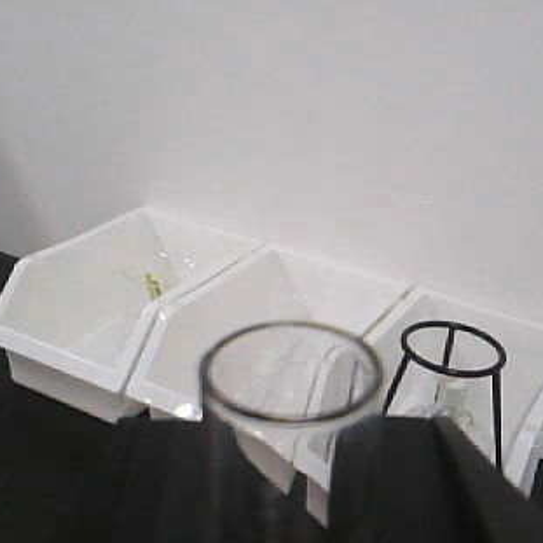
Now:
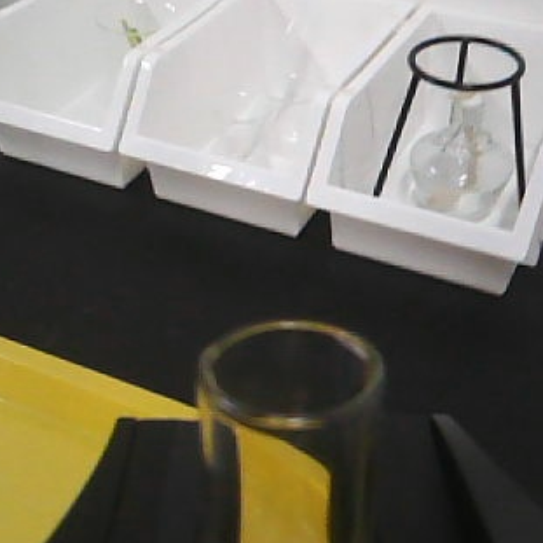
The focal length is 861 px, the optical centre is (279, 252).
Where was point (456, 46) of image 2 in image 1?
[444, 331]
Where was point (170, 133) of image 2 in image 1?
[174, 380]
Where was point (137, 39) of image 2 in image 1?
[157, 291]
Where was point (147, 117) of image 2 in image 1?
[156, 364]
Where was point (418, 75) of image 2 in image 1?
[408, 355]
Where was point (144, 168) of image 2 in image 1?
[145, 410]
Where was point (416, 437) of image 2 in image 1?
on the gripper
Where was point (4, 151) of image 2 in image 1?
[15, 378]
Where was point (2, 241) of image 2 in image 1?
[0, 470]
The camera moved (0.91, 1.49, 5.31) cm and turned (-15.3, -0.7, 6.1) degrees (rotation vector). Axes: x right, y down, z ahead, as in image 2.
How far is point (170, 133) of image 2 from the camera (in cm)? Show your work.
Match in image 1: (174, 380)
Lens distortion: small
Corrected for the turn = (174, 380) rotated by (15.3, 0.7, -6.1) degrees = (187, 159)
Parallax in y = 159 − 133 = 26 px
Pixels from centre = 159 − 252 = -93 px
Depth = (focal length × move down − pixels from centre × move ahead) ÷ parallax = (861 × 1.49 − (-93) × 5.31) ÷ 26 = (1282.89 − (-493.83)) ÷ 26 = 1776.72 ÷ 26 = 68.3 cm
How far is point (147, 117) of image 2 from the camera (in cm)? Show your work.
Match in image 1: (156, 364)
Lens distortion: small
Corrected for the turn = (156, 364) rotated by (15.3, 0.7, -6.1) degrees = (167, 145)
Parallax in y = 145 − 117 = 28 px
Pixels from centre = 145 − 252 = -107 px
Depth = (focal length × move down − pixels from centre × move ahead) ÷ parallax = (861 × 1.49 − (-107) × 5.31) ÷ 28 = (1282.89 − (-568.17)) ÷ 28 = 1851.06 ÷ 28 = 66.1 cm
